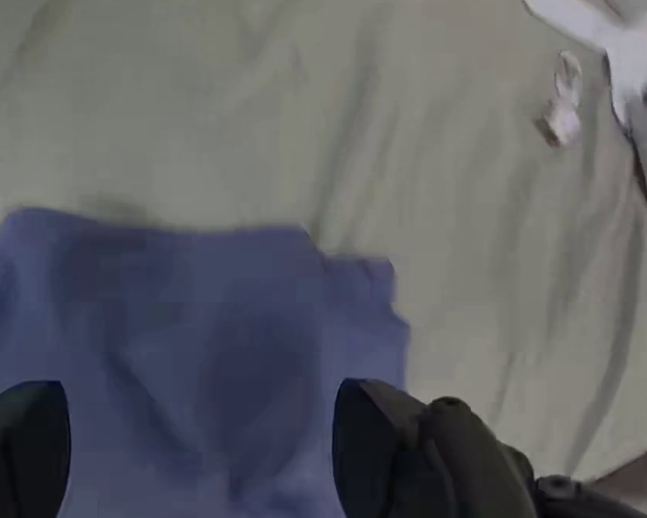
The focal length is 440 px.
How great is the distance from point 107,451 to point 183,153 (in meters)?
0.17

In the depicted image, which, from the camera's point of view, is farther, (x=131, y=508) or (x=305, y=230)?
(x=305, y=230)

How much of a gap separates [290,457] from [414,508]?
4.78 inches

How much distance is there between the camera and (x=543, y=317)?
238mm

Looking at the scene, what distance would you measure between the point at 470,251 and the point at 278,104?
147 mm

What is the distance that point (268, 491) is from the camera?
0.596 ft

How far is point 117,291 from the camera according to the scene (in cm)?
20.0

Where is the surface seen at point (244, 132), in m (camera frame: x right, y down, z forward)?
(-0.046, -0.076, 0.257)

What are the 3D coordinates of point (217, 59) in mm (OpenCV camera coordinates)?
(-69, -139, 280)

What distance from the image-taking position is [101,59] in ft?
0.88

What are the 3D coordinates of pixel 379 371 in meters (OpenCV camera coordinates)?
(0.028, 0.053, 0.210)

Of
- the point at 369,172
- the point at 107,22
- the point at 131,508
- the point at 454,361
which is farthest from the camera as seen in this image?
the point at 107,22

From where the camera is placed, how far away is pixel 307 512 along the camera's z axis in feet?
0.59

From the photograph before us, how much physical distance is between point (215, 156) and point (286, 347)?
0.12 meters

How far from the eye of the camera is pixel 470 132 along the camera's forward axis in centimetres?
28.2

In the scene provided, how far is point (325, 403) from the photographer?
0.20 meters

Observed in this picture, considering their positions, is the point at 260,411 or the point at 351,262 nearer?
the point at 260,411

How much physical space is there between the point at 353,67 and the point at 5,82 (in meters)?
0.26

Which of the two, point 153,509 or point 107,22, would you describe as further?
point 107,22

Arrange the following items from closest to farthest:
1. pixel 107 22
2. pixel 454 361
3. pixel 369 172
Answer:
pixel 454 361
pixel 369 172
pixel 107 22

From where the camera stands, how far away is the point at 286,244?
228 mm

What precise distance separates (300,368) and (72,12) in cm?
33.7

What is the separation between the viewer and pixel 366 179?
0.836ft
